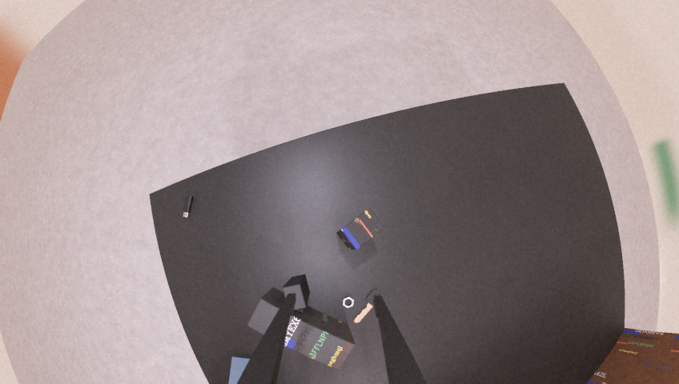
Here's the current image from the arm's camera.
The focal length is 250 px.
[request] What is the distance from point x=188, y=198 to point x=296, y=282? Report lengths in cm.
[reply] 19.0
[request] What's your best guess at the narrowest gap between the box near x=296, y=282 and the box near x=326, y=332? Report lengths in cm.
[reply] 0.5
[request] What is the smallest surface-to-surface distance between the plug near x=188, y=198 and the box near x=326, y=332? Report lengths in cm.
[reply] 14.7
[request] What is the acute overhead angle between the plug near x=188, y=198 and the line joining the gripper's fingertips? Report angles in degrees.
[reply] 83
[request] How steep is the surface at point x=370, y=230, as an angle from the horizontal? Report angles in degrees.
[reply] 0
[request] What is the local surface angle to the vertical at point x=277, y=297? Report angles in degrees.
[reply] 0
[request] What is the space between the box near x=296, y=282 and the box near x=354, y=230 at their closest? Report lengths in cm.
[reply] 6.1
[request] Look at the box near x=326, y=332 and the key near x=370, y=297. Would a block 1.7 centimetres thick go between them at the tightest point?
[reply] No
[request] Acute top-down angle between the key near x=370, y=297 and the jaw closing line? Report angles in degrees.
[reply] 51
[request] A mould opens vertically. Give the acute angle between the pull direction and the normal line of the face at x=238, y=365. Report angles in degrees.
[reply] 42
